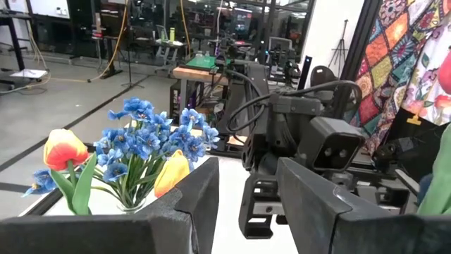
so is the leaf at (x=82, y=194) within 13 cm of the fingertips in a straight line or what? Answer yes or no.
no

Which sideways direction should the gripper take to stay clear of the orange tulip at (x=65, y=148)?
right

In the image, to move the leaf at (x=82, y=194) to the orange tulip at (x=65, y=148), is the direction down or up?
up

